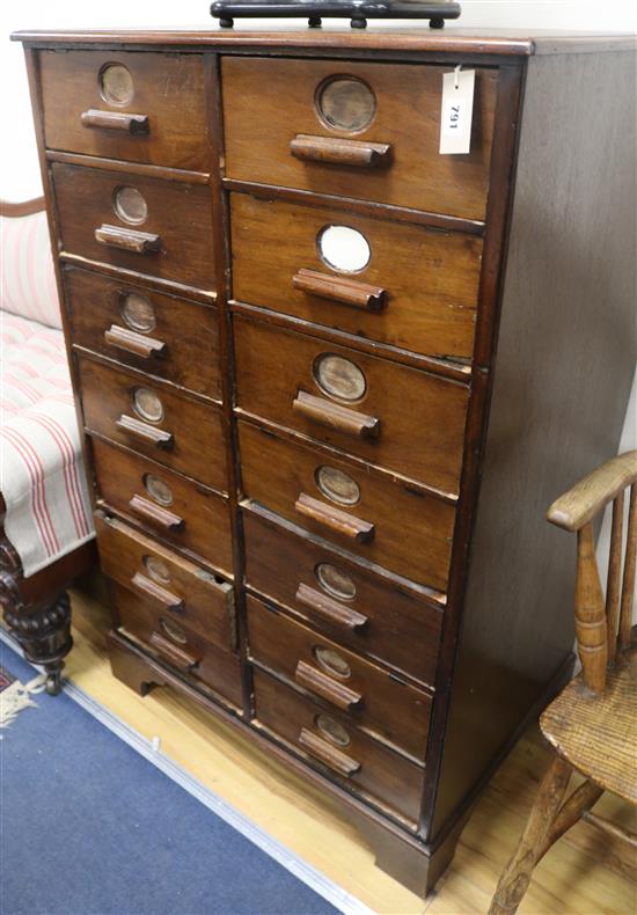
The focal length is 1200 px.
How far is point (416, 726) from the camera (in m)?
1.81
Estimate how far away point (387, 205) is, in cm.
143.8
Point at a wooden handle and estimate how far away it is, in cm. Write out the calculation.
Position in the image: (341, 151)
Edge pixels: (290, 145), (390, 156)
Apparent span = √((390 − 290)² + (156 − 145)²) = 101 px
Real span ≈ 12.1 cm
Distance = focal length × real span / apparent span = 1200 × 12.1 / 101 = 143.8 cm
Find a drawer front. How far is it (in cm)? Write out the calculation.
Position in the image: (358, 115)
Edge pixels: (224, 105), (490, 156)
Apparent span = √((490 − 224)² + (156 − 105)²) = 271 px
Real span ≈ 32.4 cm
Distance = focal length × real span / apparent span = 1200 × 32.4 / 271 = 143.5 cm
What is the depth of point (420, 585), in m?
1.67
